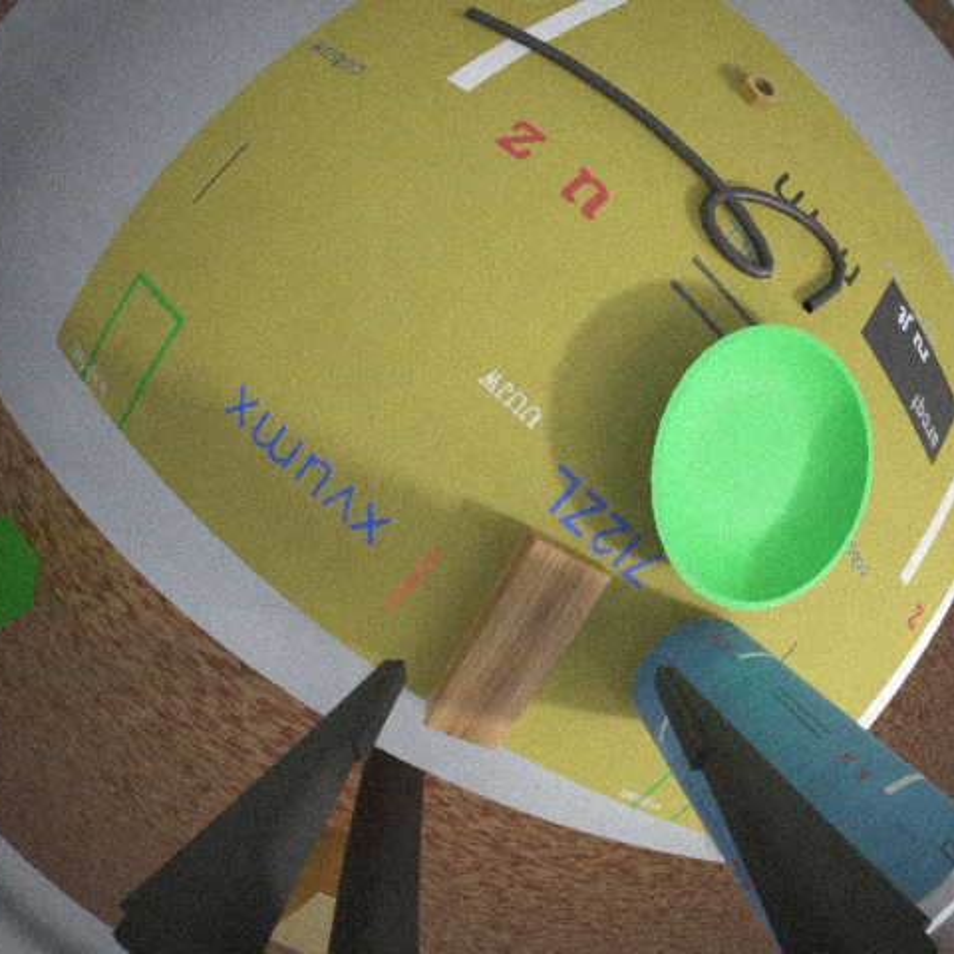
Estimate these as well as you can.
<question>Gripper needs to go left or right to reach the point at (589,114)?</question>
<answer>right</answer>
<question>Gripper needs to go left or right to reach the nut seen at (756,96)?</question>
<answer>right</answer>
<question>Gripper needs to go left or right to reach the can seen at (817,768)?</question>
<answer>right</answer>
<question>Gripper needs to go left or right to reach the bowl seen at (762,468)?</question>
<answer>right</answer>
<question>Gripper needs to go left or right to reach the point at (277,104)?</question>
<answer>left</answer>
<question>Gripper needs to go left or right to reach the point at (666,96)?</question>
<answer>right</answer>
